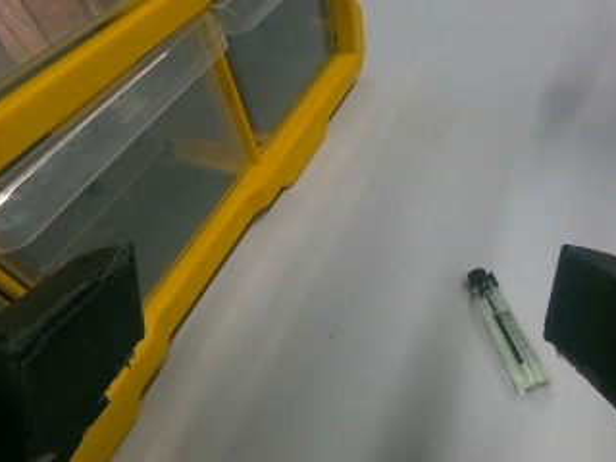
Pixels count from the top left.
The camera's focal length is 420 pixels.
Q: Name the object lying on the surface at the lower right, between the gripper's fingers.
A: A small glass vial
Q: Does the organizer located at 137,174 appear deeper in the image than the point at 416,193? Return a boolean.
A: False
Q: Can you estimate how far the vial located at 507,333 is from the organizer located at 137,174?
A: approx 155 millimetres
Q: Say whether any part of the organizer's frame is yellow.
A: Yes, it is yellow.
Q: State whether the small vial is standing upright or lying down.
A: Lying down
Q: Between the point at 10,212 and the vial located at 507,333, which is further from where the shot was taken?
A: The vial located at 507,333 is more distant.
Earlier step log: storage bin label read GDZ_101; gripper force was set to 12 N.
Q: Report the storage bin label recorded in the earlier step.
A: GDZ_101
